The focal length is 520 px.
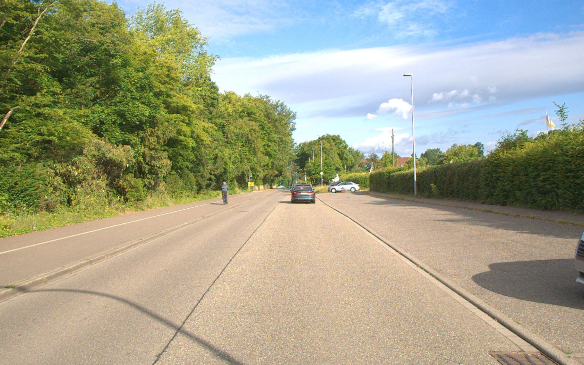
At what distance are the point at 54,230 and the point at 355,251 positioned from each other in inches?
450

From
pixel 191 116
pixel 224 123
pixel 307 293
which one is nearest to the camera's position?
pixel 307 293

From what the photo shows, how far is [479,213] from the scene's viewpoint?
20.3 metres

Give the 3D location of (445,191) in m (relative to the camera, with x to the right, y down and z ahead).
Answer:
(9.46, 0.52, 31.76)

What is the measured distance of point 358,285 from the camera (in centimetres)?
774

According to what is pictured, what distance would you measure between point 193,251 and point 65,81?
21.3m

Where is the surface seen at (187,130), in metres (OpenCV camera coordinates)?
(-8.26, -3.94, 41.04)

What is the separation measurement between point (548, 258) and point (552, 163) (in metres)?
10.1

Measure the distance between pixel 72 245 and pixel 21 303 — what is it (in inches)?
258

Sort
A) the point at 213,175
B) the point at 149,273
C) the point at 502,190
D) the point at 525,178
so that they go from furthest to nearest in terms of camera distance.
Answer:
the point at 213,175
the point at 502,190
the point at 525,178
the point at 149,273

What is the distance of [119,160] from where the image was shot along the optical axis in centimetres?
2722

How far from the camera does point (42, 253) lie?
1192cm

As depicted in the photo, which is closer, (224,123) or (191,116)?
(191,116)

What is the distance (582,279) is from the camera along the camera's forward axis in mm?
6493

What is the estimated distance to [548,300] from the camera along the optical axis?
21.4 feet

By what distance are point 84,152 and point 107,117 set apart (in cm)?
441

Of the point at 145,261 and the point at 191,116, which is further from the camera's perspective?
the point at 191,116

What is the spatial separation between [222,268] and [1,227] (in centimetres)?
1015

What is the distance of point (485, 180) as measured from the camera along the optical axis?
80.4 feet

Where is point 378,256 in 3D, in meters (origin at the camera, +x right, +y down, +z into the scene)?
(1.81, 1.48, 10.84)

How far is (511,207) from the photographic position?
71.1 feet

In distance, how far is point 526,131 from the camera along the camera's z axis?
2218cm

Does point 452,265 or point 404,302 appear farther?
point 452,265
